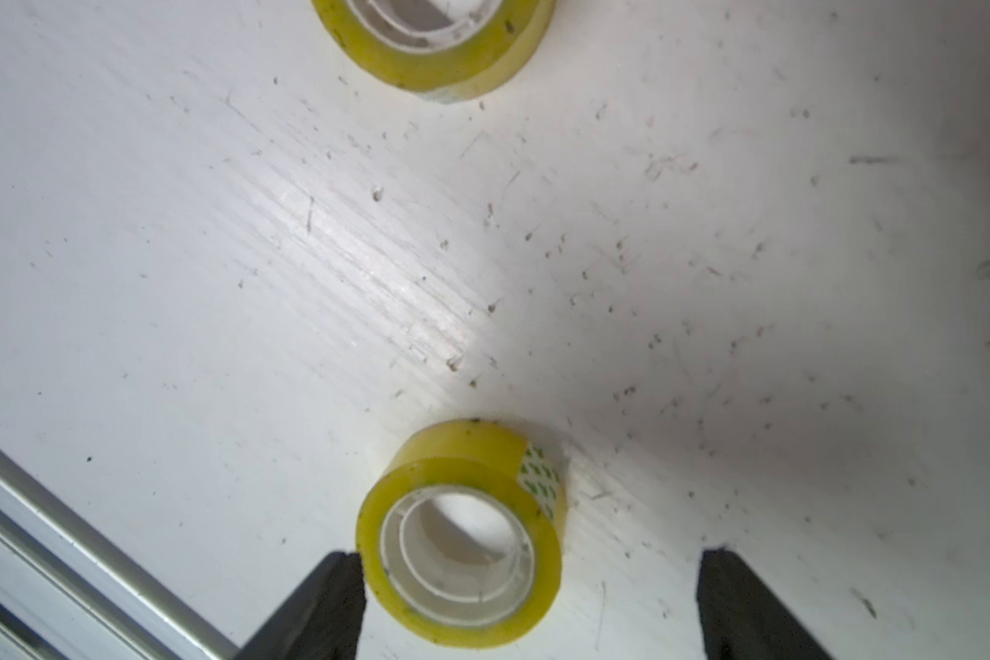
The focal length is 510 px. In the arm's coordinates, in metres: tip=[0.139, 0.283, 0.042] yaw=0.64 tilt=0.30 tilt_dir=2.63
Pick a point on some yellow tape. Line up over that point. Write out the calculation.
Yellow tape: at (456, 72)
Where the gripper would land: (538, 516)
Gap right in the picture: about -0.017 m
Gap up in the picture: about 0.086 m
Picture right, in the arm's axes = (cos(yaw), sin(yaw)) = (cos(0.64), sin(0.64)) = (0.802, 0.597)
Picture up, in the arm's axes = (-sin(yaw), cos(yaw)) = (-0.597, 0.802)
Move = gap right * picture right + gap up * picture up = -0.017 * (0.802, 0.597) + 0.086 * (-0.597, 0.802) = (-0.065, 0.059) m
Target = tip + move = (0.139, 0.283) + (-0.065, 0.059) = (0.074, 0.342) m
Distance to move = sqrt((-0.065)^2 + 0.059^2) = 0.088 m
Lined up to begin with (within 0.02 m)? 0.088 >= 0.02, so no
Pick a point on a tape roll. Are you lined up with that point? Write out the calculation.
Tape roll: at (460, 515)
Where the gripper would land: (538, 516)
Gap right in the picture: about -0.022 m
Gap up in the picture: about -0.013 m
Picture right, in the arm's axes = (cos(yaw), sin(yaw)) = (cos(0.64), sin(0.64)) = (0.802, 0.597)
Picture up, in the arm's axes = (-sin(yaw), cos(yaw)) = (-0.597, 0.802)
Move = gap right * picture right + gap up * picture up = -0.022 * (0.802, 0.597) + (-0.013) * (-0.597, 0.802) = (-0.010, -0.024) m
Target = tip + move = (0.139, 0.283) + (-0.010, -0.024) = (0.129, 0.259) m
Distance to move = sqrt((-0.010)^2 + (-0.024)^2) = 0.026 m
Lined up (within 0.02 m)? 0.026 >= 0.02, so no
